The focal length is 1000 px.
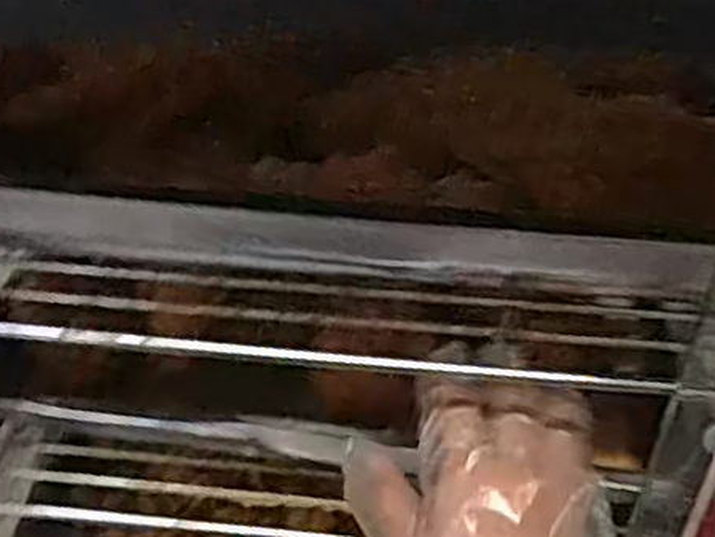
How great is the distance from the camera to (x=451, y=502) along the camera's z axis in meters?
0.39

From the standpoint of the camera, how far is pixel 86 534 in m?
0.61

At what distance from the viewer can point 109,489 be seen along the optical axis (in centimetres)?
50.4

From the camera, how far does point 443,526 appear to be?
0.39m

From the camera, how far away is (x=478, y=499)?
0.39m

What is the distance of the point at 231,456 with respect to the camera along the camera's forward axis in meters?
0.52

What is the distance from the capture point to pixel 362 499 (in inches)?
16.92

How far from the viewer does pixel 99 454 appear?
1.656ft
